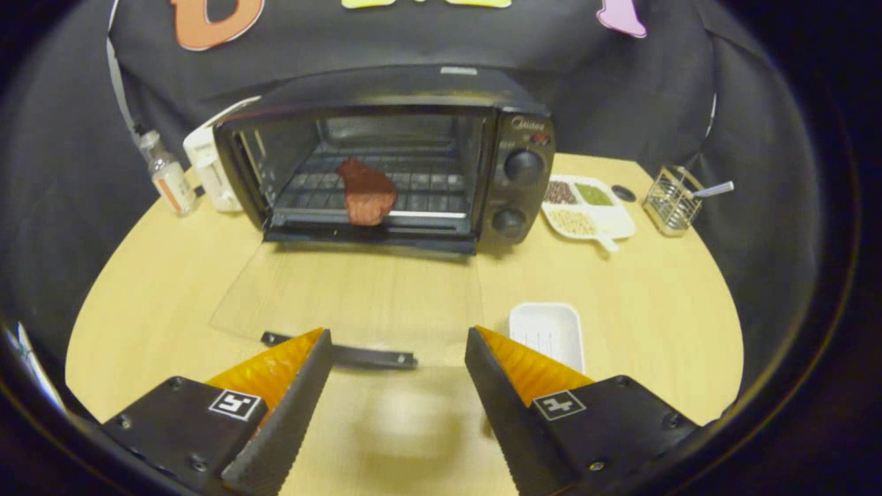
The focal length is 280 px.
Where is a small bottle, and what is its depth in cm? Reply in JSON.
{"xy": [169, 180], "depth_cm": 37.7}
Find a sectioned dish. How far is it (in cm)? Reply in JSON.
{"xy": [587, 206], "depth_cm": 37.6}
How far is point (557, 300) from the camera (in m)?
0.277
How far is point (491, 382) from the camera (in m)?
0.097
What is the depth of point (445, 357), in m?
0.235
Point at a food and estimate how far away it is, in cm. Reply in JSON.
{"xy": [365, 190], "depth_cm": 33.4}
